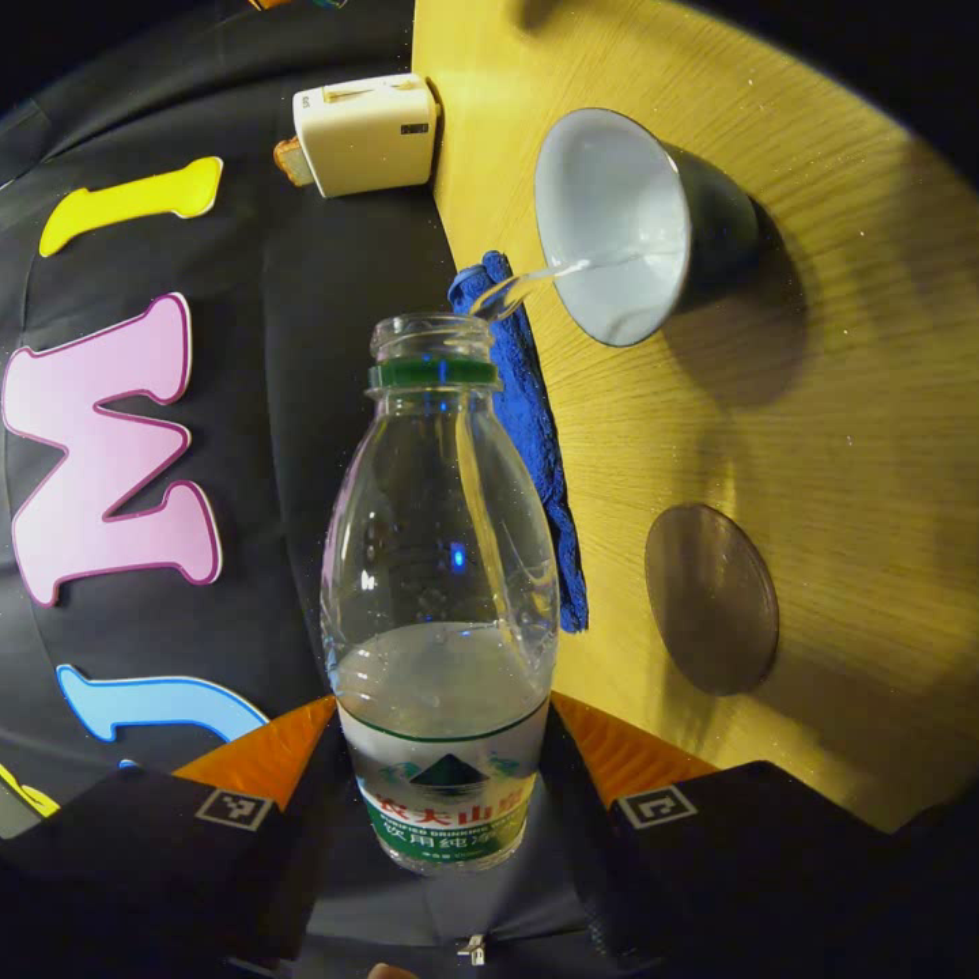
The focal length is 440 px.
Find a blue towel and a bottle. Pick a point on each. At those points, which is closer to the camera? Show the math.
Blue towel: at (525, 389), depth ≈ 31.2 cm
Bottle: at (441, 573), depth ≈ 9.1 cm
Comparison: 9.1 < 31.2
Closer to the camera: bottle
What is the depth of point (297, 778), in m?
0.083
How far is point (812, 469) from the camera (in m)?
0.089
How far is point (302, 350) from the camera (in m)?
0.436
